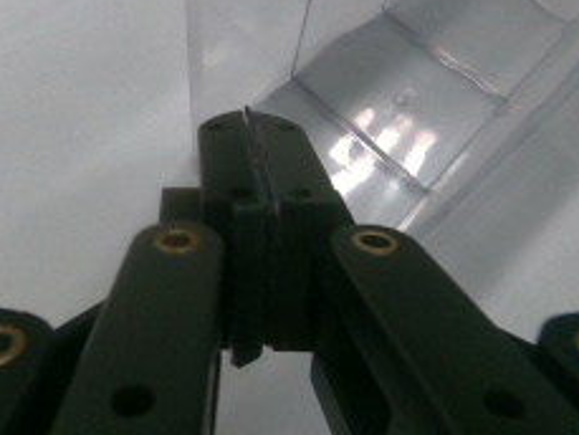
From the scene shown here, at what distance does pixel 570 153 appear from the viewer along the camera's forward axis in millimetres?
167

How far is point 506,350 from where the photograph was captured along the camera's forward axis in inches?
2.56

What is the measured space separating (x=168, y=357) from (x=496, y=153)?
0.130m

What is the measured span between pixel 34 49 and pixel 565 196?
159 millimetres

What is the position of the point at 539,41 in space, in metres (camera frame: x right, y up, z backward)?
(0.077, 0.055, -0.184)

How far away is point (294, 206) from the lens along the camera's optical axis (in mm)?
87

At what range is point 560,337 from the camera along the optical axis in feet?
0.234

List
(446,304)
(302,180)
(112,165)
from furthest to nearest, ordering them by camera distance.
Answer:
(112,165) → (302,180) → (446,304)

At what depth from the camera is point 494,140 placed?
6.48 inches

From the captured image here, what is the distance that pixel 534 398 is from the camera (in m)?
0.059

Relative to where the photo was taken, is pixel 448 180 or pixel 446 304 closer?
pixel 446 304

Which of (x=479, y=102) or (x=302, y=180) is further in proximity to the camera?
(x=479, y=102)

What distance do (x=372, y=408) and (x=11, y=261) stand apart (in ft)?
0.319

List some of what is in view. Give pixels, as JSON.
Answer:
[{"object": "clear divided box", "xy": [431, 49]}]

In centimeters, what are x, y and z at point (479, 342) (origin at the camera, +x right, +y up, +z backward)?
(2.1, -1.4, -6.6)

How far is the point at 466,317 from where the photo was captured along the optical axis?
6.9 centimetres

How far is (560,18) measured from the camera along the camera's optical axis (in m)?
0.190

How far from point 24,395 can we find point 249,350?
1.70 inches
